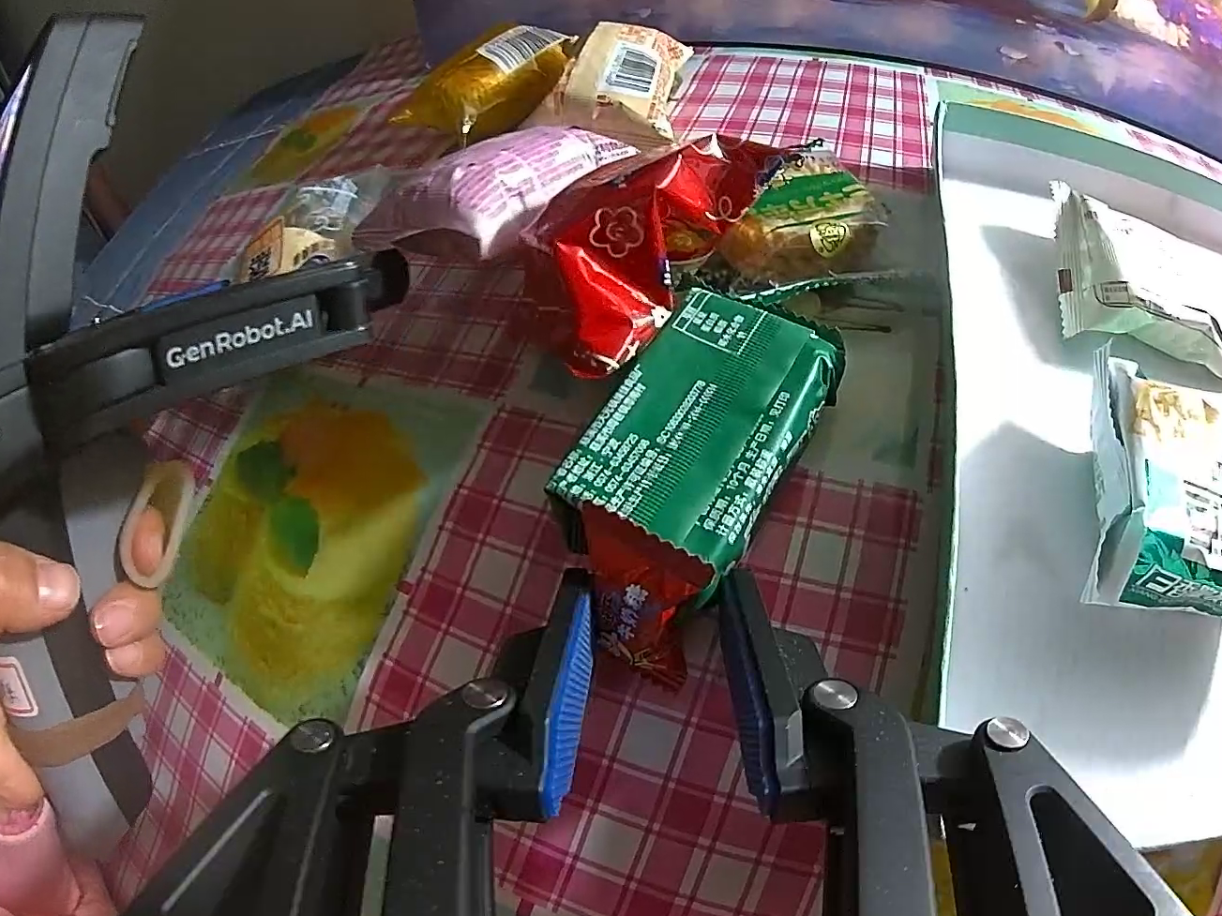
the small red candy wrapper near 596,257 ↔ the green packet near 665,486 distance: 5.7 cm
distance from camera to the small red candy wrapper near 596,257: 13.3 cm
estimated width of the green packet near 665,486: 4.1 cm
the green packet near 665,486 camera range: 11.9 cm
